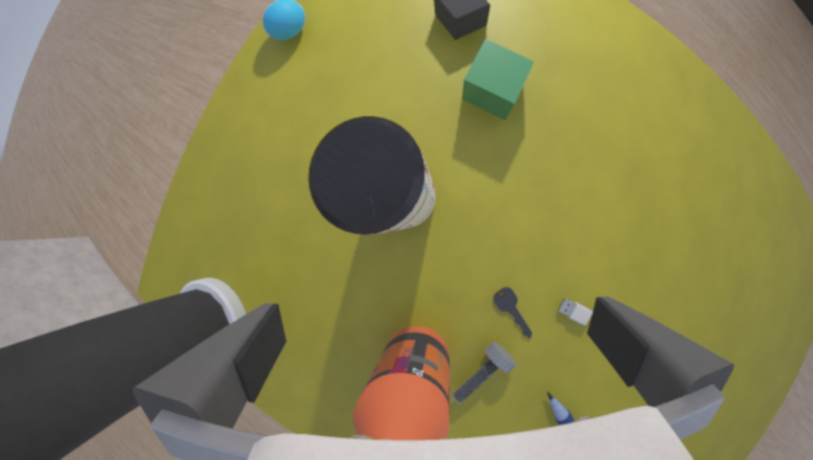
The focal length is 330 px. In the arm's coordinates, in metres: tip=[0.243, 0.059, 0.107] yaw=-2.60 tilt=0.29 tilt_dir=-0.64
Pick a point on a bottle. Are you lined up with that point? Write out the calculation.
Bottle: pixel (407, 390)
Going straight down, the gripper lands at: (445, 259)
Gap right in the image ≈ -0.019 m
Gap up in the image ≈ -0.060 m
Image right, in the arm's axes = (cos(yaw), sin(yaw)) = (cos(-2.60), sin(-2.60)) = (-0.857, -0.516)
Image up, in the arm's axes = (-sin(yaw), cos(yaw)) = (0.516, -0.857)
Move = gap right · image right + gap up · image up = -0.019 · (-0.857, -0.516) + (-0.060) · (0.516, -0.857) = (-0.015, 0.061) m
New position = tip + move = (0.243, 0.059) + (-0.015, 0.061) = (0.228, 0.120) m
Distance to move = √((-0.015)² + 0.061²) = 0.063 m
Lined up (within 0.02 m)? 0.063 ≥ 0.02, so no
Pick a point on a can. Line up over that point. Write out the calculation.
Can: pixel (370, 177)
Going straight down, the gripper lands at: (445, 259)
Gap right in the image ≈ -0.031 m
Gap up in the image ≈ 0.049 m
Image right, in the arm's axes = (cos(yaw), sin(yaw)) = (cos(-2.60), sin(-2.60)) = (-0.857, -0.516)
Image up, in the arm's axes = (-sin(yaw), cos(yaw)) = (0.516, -0.857)
Move = gap right · image right + gap up · image up = -0.031 · (-0.857, -0.516) + 0.049 · (0.516, -0.857) = (0.052, -0.026) m
New position = tip + move = (0.243, 0.059) + (0.052, -0.026) = (0.295, 0.033) m
Distance to move = √(0.052² + (-0.026)²) = 0.058 m
Lined up already (within 0.02 m)? 0.058 ≥ 0.02, so no
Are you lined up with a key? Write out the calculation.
Key: pixel (510, 307)
Going straight down, the gripper lands at: (445, 259)
Gap right in the image ≈ 0.054 m
Gap up in the image ≈ -0.041 m
Image right, in the arm's axes = (cos(yaw), sin(yaw)) = (cos(-2.60), sin(-2.60)) = (-0.857, -0.516)
Image up, in the arm's axes = (-sin(yaw), cos(yaw)) = (0.516, -0.857)
Move = gap right · image right + gap up · image up = 0.054 · (-0.857, -0.516) + (-0.041) · (0.516, -0.857) = (-0.067, 0.007) m
New position = tip + move = (0.243, 0.059) + (-0.067, 0.007) = (0.176, 0.066) m
Distance to move = √((-0.067)² + 0.007²) = 0.067 m
Lined up (within 0.02 m)? 0.067 ≥ 0.02, so no
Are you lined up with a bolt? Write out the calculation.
Bolt: pixel (485, 372)
Going straight down, the gripper lands at: (445, 259)
Gap right in the image ≈ 0.034 m
Gap up in the image ≈ -0.093 m
Image right, in the arm's axes = (cos(yaw), sin(yaw)) = (cos(-2.60), sin(-2.60)) = (-0.857, -0.516)
Image up, in the arm's axes = (-sin(yaw), cos(yaw)) = (0.516, -0.857)
Move = gap right · image right + gap up · image up = 0.034 · (-0.857, -0.516) + (-0.093) · (0.516, -0.857) = (-0.077, 0.062) m
New position = tip + move = (0.243, 0.059) + (-0.077, 0.062) = (0.166, 0.121) m
Distance to move = √((-0.077)² + 0.062²) = 0.099 m
Lined up (within 0.02 m)? 0.099 ≥ 0.02, so no
